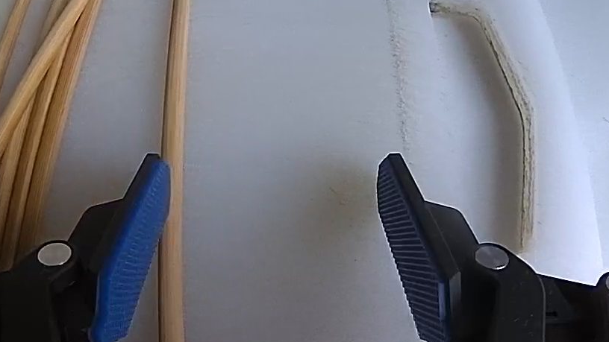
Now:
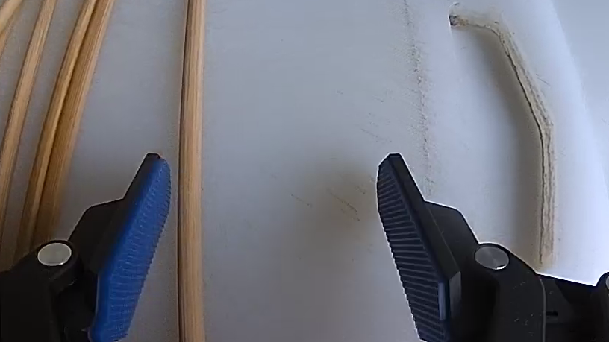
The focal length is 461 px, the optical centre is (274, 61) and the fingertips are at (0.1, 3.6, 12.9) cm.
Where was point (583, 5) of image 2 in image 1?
out of view
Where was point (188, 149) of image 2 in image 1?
[171, 138]
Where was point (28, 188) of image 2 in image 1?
[17, 178]
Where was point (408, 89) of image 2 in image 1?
[389, 75]
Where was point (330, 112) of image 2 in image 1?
[315, 101]
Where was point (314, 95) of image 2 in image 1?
[299, 83]
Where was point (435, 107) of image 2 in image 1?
[417, 94]
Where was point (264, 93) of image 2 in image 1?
[249, 83]
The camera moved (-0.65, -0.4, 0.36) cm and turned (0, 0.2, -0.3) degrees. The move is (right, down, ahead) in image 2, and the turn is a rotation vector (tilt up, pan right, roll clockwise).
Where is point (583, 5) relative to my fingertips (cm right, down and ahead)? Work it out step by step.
Same point in image 1: out of view, so can't triangulate
Estimated depth ~ 16.6 cm
Right of the camera ~ 13.4 cm
Down from the camera ~ -2.4 cm
Offset = (right, down, depth) - fingertips = (13.4, -2.4, 16.6) - (0.1, 3.6, 12.9) = (13.3, -6.0, 3.7) cm
If I closed now, would that point be between the fingertips? no
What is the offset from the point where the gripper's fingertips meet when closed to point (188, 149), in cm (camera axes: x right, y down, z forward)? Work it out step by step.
Same point in image 1: (171, 138)
Lens distortion: small
Corrected for the turn = (171, 138) rotated by (0, -0.2, 0.3) degrees = (169, 138)
Shift in x = 169 - 188 = -19 px
Pixels from centre = 169 - 274 = -105 px
Depth = (focal length * move right - pixels from centre * move ahead) / shift = (461 * (-0.65) - (-105) * 0.36) / (-19) = (-299.65 - (-37.8)) / (-19) = -261.85 / (-19) = 13.8 cm
Right of the camera = (x - centre x) * depth / focal length = (188 - 274) * 13.8 / 461 = -2.6 cm
Down from the camera = (y - centre y) * depth / focal length = (149 - 61) * 13.8 / 461 = 2.6 cm
Offset = (right, down, depth) - fingertips = (-2.6, 2.6, 13.8) - (0.1, 3.6, 12.9) = (-2.7, -1.0, 0.9) cm
If I closed now, would that point be between the fingertips? maybe
